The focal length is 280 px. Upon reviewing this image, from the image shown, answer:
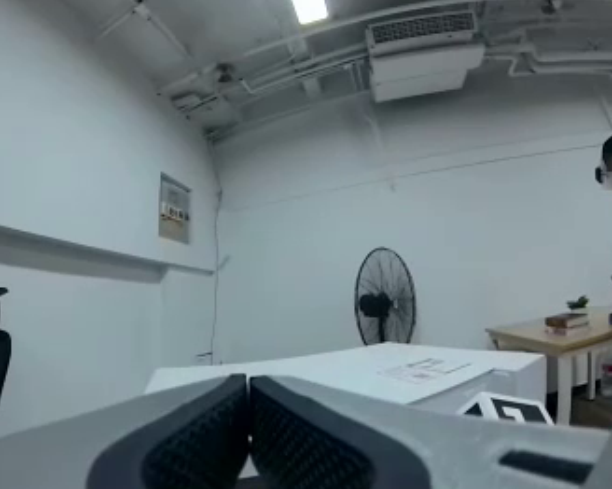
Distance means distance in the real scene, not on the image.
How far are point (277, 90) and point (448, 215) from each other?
89.65 inches

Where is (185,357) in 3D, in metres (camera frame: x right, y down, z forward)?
(-1.083, 1.064, 2.335)

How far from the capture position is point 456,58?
2.143m

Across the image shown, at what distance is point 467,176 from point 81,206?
10.411ft

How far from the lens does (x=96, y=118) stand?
4.779ft

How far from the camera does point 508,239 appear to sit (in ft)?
7.894

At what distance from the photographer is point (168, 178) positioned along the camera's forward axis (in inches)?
89.44

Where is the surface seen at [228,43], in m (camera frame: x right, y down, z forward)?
(-0.636, -1.837, 2.159)

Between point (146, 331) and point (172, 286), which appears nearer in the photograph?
point (146, 331)

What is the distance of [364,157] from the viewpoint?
2.829 metres

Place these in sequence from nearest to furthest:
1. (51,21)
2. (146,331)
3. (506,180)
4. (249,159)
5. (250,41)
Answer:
1. (51,21)
2. (146,331)
3. (250,41)
4. (506,180)
5. (249,159)

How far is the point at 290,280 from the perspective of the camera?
2.785 meters

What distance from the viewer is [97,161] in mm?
1480

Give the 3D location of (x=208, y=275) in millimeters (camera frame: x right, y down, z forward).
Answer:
(-1030, 333, 2841)

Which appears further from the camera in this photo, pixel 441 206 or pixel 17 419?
pixel 441 206

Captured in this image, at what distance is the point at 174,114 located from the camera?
7.992ft

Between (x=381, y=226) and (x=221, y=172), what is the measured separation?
6.285 feet

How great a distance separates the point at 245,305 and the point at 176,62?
243.3cm

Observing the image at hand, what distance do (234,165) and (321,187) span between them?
1095 millimetres

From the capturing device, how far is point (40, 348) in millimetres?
1064

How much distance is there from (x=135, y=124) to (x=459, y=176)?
293.2cm

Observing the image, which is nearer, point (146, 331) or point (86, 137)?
point (86, 137)

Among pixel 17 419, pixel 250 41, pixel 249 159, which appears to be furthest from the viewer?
pixel 249 159
